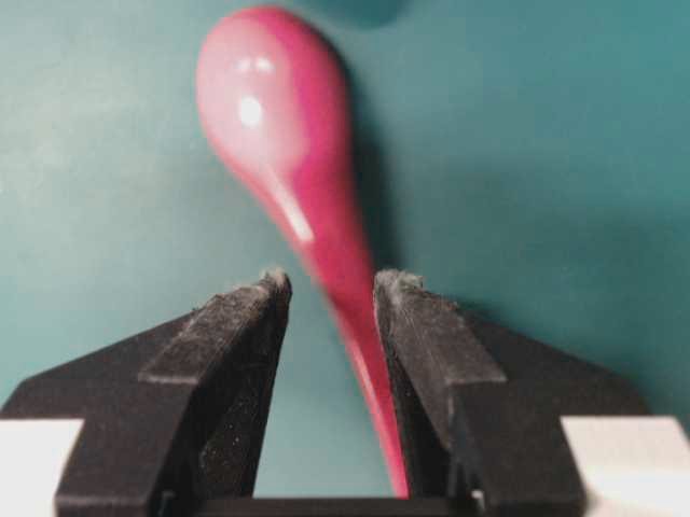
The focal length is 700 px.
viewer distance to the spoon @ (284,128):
184 millimeters.
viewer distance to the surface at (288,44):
187 millimeters.
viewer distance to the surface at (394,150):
195 millimeters.
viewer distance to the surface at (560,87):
185 millimeters.
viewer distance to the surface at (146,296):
208 millimeters.
